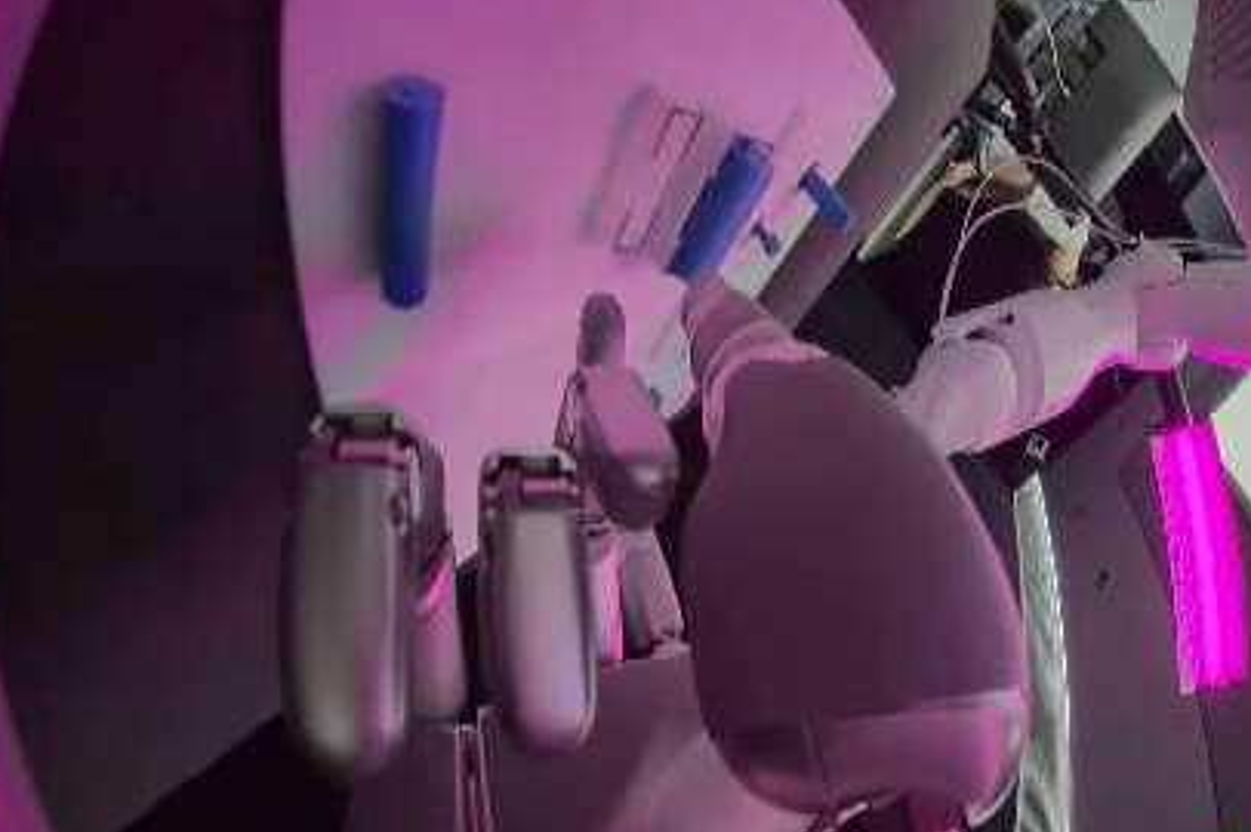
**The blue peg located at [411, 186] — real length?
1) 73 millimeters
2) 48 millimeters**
2

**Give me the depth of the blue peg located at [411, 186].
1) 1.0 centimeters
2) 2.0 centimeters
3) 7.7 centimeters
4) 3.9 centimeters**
3

